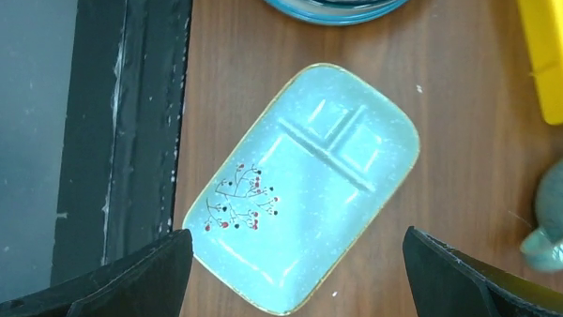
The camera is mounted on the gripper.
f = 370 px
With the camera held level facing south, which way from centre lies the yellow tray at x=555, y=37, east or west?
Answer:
west
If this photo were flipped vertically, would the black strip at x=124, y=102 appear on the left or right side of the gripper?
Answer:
left
